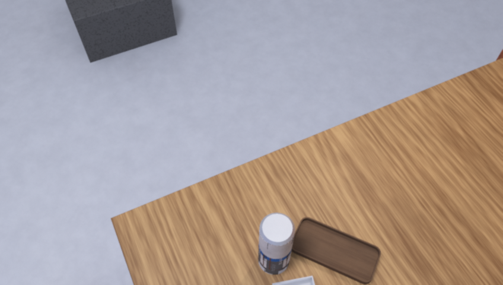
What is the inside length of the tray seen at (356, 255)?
About 5.6 in
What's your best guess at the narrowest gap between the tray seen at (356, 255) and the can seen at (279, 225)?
About 0.4 in
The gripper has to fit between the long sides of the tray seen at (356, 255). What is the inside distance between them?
About 2.5 in
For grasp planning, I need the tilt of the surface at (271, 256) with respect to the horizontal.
About 90 degrees
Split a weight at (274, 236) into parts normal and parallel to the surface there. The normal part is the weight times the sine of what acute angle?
About 90 degrees
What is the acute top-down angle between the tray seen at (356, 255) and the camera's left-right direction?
About 26 degrees
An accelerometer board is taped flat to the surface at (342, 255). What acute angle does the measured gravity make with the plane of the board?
About 90 degrees
